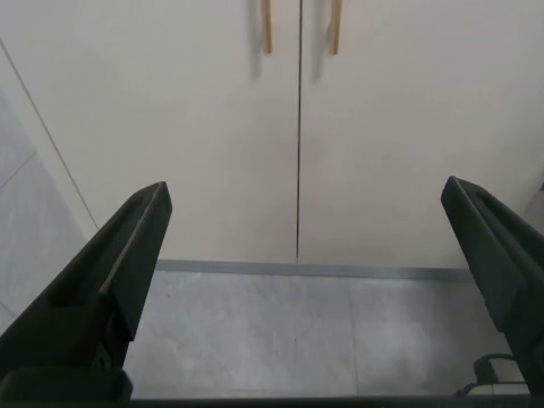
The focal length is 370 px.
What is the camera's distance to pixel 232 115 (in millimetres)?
528

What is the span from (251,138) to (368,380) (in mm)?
495

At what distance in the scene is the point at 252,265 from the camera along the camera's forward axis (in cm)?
83.9

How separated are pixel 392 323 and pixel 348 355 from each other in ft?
0.40

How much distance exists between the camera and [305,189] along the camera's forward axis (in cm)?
61.5

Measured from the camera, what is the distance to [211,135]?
1.818ft

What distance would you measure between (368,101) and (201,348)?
0.56 m

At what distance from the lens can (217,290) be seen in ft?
2.70

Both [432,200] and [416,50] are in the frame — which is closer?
[416,50]

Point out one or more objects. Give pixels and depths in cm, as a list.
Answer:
- cabinet doors [396,125]: 52.2 cm

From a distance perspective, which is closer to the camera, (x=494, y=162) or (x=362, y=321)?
(x=494, y=162)

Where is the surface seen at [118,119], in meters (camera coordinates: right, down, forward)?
(-0.227, -0.125, 0.544)

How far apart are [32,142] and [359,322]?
0.68 metres

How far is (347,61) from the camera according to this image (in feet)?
1.53

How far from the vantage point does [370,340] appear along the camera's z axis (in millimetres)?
735

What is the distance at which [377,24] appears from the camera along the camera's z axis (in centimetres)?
43.2

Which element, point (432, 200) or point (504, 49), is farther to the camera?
point (432, 200)

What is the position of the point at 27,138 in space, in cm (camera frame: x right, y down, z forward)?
(-38.0, -10.1, 57.2)
